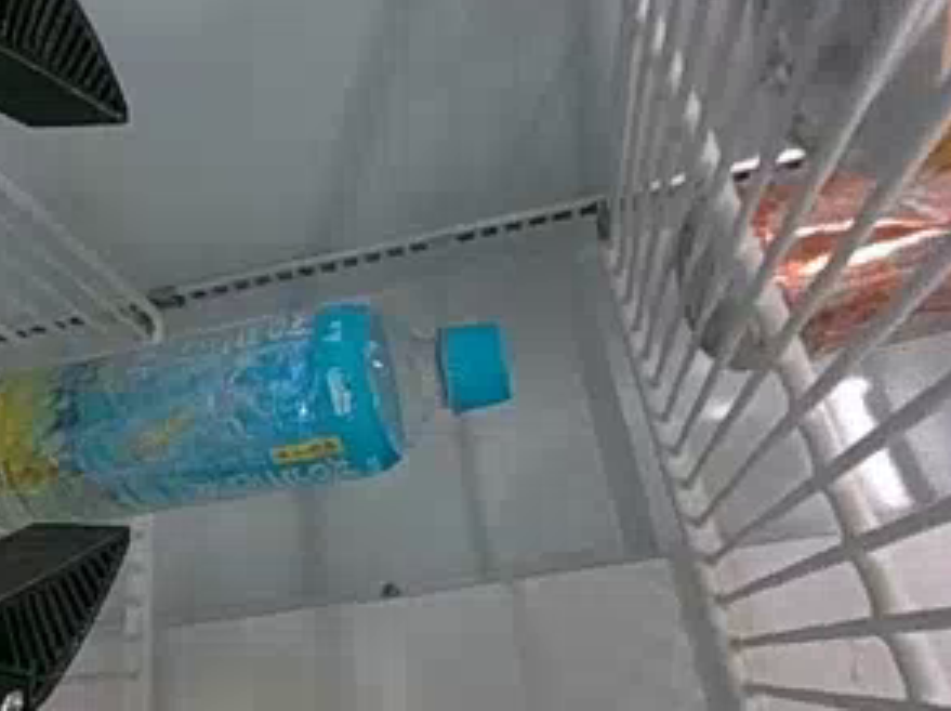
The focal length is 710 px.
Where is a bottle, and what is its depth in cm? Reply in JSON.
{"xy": [287, 400], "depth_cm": 23.5}
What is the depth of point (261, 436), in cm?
23.8
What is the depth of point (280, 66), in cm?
29.3
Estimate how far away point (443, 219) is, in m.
0.400
